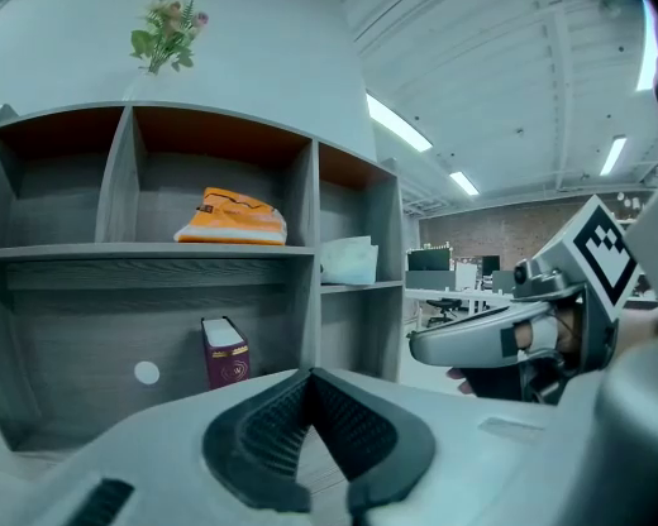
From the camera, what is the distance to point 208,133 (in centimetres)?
25.7

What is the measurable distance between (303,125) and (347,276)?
42.5 centimetres

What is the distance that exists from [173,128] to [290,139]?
0.667 ft

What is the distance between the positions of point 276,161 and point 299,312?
324 mm

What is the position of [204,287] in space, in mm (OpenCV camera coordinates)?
(-229, 43, 305)

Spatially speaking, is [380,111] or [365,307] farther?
[380,111]

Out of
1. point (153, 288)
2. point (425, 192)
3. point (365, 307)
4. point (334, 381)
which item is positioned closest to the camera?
point (334, 381)

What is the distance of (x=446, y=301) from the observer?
3.072 metres

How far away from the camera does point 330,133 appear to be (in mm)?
521

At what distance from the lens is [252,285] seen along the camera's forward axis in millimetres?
364

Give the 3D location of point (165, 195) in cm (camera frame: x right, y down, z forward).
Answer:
(-29.8, -13.4, 27.1)

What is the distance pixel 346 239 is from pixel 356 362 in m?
0.388

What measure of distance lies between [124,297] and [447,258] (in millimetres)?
2816

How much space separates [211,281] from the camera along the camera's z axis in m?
0.313

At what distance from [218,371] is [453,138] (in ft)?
11.690

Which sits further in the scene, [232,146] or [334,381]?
[232,146]

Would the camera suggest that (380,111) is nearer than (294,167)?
No

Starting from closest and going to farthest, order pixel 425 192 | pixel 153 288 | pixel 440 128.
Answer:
pixel 153 288, pixel 440 128, pixel 425 192

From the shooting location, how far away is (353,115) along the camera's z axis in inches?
23.39

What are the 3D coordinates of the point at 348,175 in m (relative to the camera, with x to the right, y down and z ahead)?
(0.053, -0.224, 0.471)

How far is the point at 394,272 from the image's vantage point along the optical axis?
489 mm

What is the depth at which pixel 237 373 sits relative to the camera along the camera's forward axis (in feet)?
0.612

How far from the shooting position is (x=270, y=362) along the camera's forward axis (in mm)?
377
